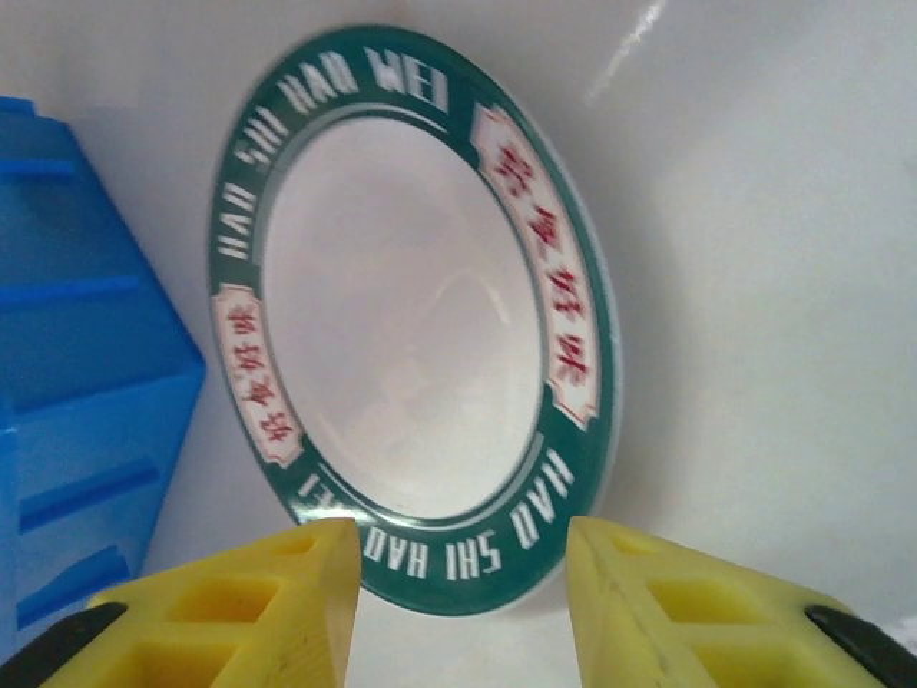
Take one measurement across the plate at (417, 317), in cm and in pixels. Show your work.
Real span ≈ 16.8 cm
Edges: (322, 34), (506, 603)
Span in pixels = √((506 - 322)² + (603 - 34)²) = 598 px
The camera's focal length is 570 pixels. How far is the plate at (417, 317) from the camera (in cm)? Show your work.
Distance = focal length × real span / span in pixels = 570 × 16.8 / 598 = 16.0 cm
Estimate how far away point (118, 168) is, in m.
0.317
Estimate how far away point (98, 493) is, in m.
0.304
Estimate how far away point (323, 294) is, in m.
0.202
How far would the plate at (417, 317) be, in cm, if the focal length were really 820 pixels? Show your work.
Distance = focal length × real span / span in pixels = 820 × 16.8 / 598 = 23.0 cm
